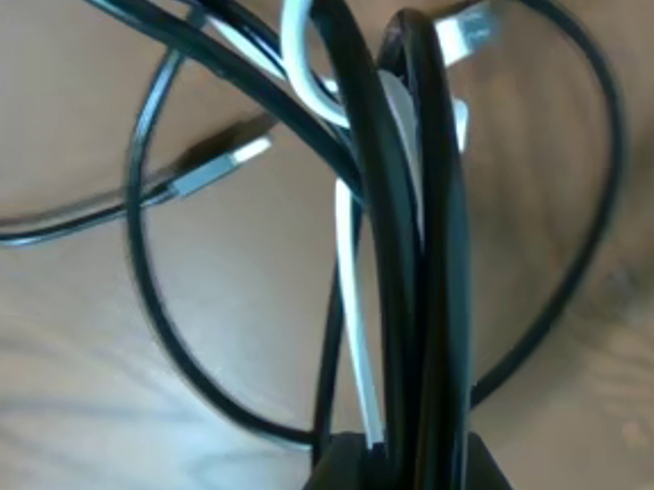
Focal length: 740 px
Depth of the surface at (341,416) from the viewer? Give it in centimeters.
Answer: About 43.9 cm
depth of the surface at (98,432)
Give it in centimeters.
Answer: About 37.3 cm
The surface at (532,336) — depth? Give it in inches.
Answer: About 17.2 in
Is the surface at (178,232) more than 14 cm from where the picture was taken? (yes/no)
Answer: Yes
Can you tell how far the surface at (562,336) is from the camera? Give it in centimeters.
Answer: About 45.1 cm
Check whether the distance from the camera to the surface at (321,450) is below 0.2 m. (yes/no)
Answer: No
